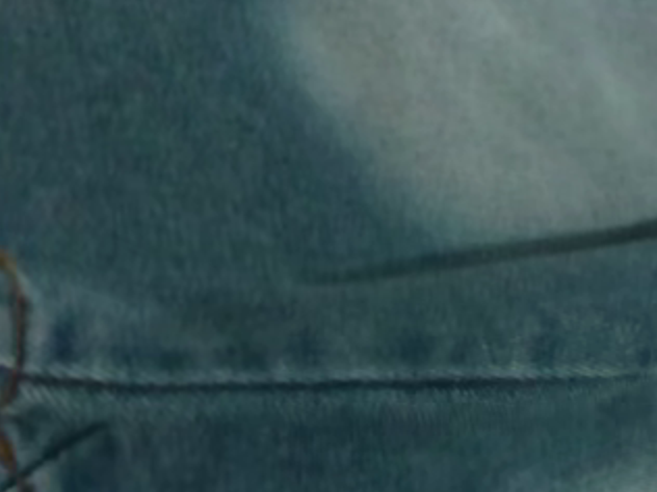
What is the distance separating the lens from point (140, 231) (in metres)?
0.23

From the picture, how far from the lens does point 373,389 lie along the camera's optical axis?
212mm

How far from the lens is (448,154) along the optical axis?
0.28m

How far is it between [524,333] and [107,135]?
8.3cm

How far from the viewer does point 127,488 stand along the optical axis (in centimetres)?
20.7

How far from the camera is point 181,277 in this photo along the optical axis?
22.7 centimetres

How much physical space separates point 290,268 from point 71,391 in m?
0.06

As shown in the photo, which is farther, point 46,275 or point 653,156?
point 653,156

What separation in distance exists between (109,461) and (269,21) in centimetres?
9.9

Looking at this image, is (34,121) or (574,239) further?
(574,239)

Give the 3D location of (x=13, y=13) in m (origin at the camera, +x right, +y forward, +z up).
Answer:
(-0.054, 0.224, 0.040)

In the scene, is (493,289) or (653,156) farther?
(653,156)

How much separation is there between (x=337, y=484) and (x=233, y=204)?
5.6 centimetres

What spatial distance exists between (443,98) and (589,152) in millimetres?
46

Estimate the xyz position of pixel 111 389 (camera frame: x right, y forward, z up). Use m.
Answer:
(-0.033, 0.195, -0.022)

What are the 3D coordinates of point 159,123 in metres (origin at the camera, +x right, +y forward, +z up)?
(-0.031, 0.235, 0.022)

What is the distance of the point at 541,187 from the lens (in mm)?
291

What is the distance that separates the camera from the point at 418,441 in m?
0.25

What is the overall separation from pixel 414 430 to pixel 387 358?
1.51 inches

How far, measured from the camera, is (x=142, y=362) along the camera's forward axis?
199mm

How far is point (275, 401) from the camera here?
0.672ft
